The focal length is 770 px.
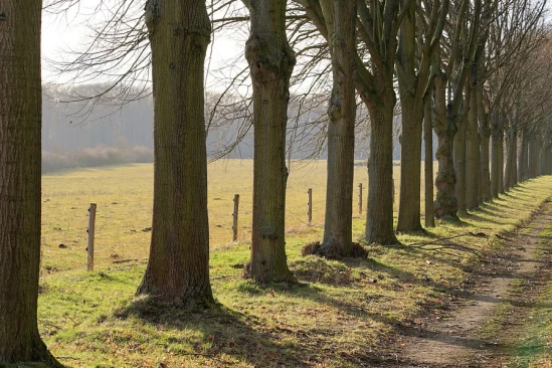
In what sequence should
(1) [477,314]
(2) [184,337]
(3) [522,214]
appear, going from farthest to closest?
(3) [522,214]
(1) [477,314]
(2) [184,337]

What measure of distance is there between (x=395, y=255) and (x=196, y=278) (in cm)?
742

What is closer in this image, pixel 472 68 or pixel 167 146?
pixel 167 146

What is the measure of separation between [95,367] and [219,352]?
4.59 ft

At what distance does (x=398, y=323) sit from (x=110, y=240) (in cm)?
1502

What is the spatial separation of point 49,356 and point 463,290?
824cm

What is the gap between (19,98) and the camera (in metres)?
6.03

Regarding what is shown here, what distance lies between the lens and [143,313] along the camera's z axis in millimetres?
8592

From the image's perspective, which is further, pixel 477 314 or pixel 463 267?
pixel 463 267

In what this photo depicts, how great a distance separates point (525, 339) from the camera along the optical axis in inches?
353

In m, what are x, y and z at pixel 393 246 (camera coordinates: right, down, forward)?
(2.56, 1.37, 16.89)

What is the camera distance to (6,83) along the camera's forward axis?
5.98 meters

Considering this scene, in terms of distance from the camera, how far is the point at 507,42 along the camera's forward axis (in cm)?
2817

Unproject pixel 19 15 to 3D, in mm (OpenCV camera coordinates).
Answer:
(-2018, -1326, 5996)

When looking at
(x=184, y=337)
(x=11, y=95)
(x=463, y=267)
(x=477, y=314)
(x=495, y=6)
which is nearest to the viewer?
(x=11, y=95)

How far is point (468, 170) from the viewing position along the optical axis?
104 ft

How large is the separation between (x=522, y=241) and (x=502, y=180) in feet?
77.8

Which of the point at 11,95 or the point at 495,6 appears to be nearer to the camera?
the point at 11,95

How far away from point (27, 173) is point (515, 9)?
26.5m

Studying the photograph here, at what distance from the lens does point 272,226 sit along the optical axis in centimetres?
1144

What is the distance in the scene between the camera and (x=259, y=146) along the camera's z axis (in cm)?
1128

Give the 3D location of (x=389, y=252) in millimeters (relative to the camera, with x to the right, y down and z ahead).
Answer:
(2332, 1414, 15953)

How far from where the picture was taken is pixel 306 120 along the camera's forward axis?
21.3 m
